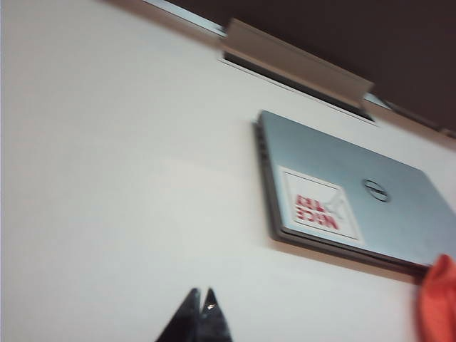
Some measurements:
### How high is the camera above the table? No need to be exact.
It's 21 cm up.

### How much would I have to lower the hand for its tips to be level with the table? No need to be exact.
The drop is 12 cm.

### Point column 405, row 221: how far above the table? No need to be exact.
Its height is 2 cm.

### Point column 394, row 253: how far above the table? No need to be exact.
Its height is 2 cm.

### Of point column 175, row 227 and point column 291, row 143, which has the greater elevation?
Point column 291, row 143 is higher.

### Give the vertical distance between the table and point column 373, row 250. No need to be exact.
It's 2 cm up.

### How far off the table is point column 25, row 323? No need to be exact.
Its height is 0 cm.

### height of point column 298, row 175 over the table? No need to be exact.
It's 2 cm up.

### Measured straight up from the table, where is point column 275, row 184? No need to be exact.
It's 2 cm up.

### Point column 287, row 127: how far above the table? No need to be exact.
It's 2 cm up.

